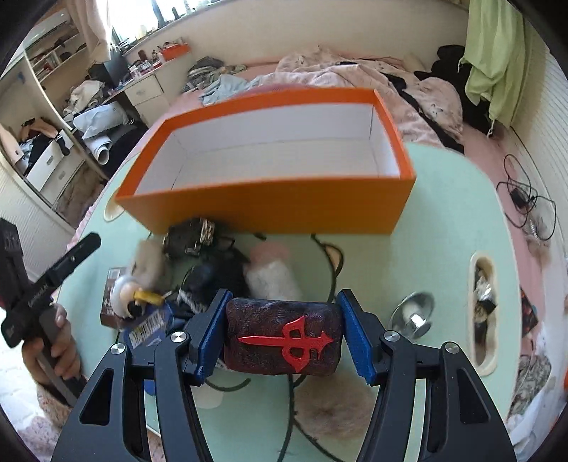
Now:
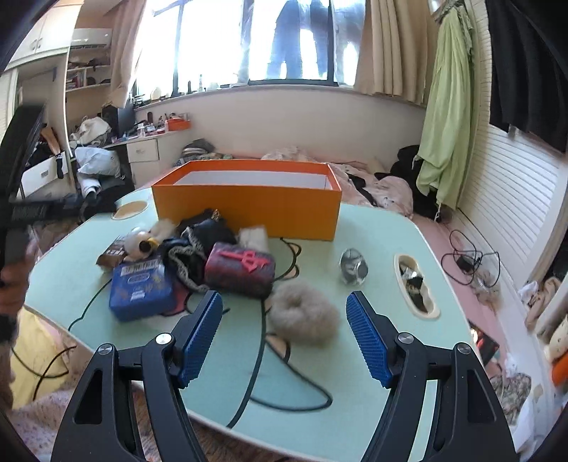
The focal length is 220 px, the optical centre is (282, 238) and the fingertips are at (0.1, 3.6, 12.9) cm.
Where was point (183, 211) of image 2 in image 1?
[168, 216]
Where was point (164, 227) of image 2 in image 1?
[149, 253]
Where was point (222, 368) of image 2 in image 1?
[246, 446]
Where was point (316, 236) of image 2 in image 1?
[366, 231]
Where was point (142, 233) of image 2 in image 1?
[126, 287]
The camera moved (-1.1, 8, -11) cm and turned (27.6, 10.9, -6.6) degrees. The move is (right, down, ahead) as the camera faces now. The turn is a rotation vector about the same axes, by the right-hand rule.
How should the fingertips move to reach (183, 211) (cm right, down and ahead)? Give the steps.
In image 1: (168, 216)
Lens distortion: large, but it has little effect on this depth
Corrected for the turn = (168, 216) rotated by (-27.6, -10.9, 6.6) degrees = (96, 312)
Shift in y = 312 - 211 = 101 px
Pixels from centre = 312 - 238 = 74 px
Depth = (focal length · move down - pixels from centre · move ahead) / shift = (220 · 8 - 74 · (-11)) / 101 = (1760 - (-814)) / 101 = 2574 / 101 = 25.5 cm
Right of the camera ≈ -12.5 cm
Down from the camera ≈ -3.5 cm
Offset = (right, down, depth) - fingertips = (-12.5, -3.5, 25.5) - (0.1, 3.6, 12.9) = (-12.6, -7.1, 12.6) cm
Between the fingers? no
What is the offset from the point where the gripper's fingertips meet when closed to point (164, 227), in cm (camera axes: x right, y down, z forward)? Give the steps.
In image 1: (149, 253)
Lens distortion: large, but it has little effect on this depth
Corrected for the turn = (149, 253) rotated by (-27.6, -10.9, 6.6) degrees = (44, 361)
Shift in y = 361 - 227 = 134 px
Pixels from centre = 361 - 238 = 123 px
Depth = (focal length · move down - pixels from centre · move ahead) / shift = (220 · 8 - 123 · (-11)) / 134 = (1760 - (-1353)) / 134 = 3113 / 134 = 23.2 cm
Right of the camera ≈ -13.8 cm
Down from the camera ≈ -1.4 cm
Offset = (right, down, depth) - fingertips = (-13.8, -1.4, 23.2) - (0.1, 3.6, 12.9) = (-13.9, -5.0, 10.3) cm
Between the fingers? no
